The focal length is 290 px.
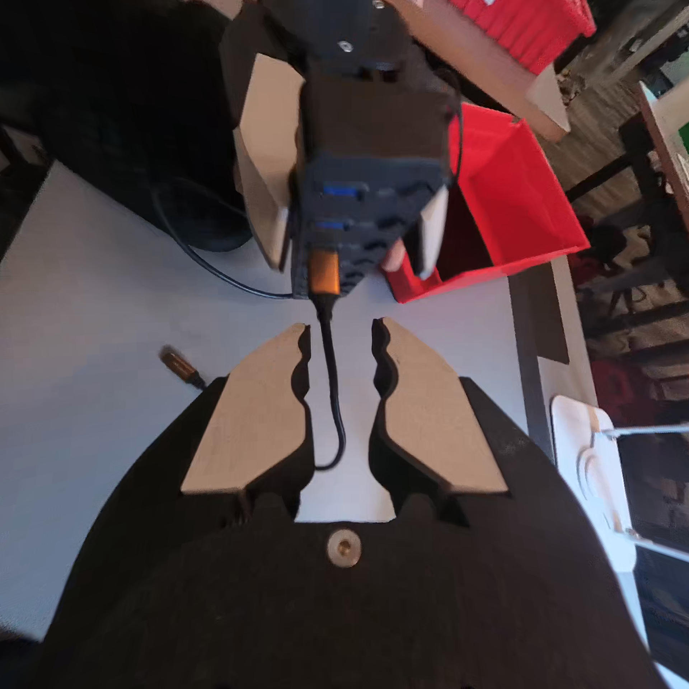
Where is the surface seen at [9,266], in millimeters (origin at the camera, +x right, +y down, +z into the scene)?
(-237, -55, 205)

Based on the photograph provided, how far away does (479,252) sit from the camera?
1.112 ft

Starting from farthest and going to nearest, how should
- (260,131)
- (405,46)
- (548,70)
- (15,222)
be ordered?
(548,70), (15,222), (405,46), (260,131)

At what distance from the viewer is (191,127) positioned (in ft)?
0.887

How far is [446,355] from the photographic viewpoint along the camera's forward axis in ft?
1.218

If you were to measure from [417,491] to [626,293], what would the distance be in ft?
9.684

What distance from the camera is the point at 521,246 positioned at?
464 mm

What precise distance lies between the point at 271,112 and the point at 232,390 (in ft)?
0.363

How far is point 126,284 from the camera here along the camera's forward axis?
0.768 feet

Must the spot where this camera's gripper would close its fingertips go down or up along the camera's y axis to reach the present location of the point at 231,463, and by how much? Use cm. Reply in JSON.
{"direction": "down", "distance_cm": 3.6}

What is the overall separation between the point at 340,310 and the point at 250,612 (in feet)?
0.939

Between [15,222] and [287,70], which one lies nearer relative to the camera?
[287,70]

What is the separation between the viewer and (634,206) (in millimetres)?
1693

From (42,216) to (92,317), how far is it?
0.289ft

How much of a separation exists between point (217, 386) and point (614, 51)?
171.34 inches

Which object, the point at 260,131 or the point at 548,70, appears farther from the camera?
the point at 548,70

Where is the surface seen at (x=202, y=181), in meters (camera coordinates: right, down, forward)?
(-0.130, -0.150, 0.266)

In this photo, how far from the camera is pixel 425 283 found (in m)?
0.363

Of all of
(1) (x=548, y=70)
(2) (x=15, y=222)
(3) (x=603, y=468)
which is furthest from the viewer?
(1) (x=548, y=70)

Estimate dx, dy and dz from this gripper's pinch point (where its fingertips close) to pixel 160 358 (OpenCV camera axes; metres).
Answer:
(-0.146, 0.019, 0.086)

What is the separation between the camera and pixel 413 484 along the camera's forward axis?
6.7cm

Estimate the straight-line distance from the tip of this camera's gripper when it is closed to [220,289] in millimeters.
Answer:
172

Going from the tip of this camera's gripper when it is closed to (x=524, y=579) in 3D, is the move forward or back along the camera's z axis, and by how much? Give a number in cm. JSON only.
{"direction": "back", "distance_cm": 9.8}

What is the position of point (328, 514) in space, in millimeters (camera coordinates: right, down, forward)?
(-14, 150, 255)

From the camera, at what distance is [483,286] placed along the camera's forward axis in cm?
44.4

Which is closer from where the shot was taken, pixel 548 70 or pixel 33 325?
pixel 33 325

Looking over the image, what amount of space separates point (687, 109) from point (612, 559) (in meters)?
5.460
